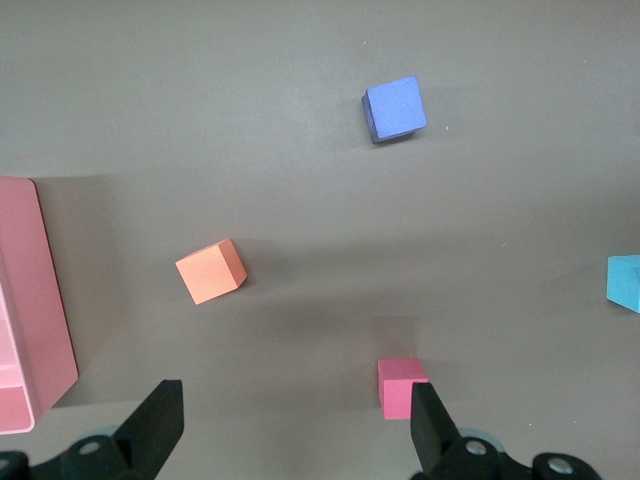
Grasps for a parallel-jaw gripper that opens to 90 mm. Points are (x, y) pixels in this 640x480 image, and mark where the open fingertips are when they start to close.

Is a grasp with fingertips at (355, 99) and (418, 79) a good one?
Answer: Yes

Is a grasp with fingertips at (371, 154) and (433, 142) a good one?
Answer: No

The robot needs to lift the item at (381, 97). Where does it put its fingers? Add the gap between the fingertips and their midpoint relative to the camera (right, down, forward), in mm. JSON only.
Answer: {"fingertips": [[359, 129], [426, 98]], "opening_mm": 89, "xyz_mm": [85, -160, 475]}

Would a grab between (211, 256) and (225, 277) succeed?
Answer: No

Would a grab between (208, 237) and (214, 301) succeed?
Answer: Yes

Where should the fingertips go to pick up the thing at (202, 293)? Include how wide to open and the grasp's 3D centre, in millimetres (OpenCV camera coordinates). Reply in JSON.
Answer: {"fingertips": [[193, 242], [230, 296]], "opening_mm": 86, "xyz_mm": [-146, 33, 510]}

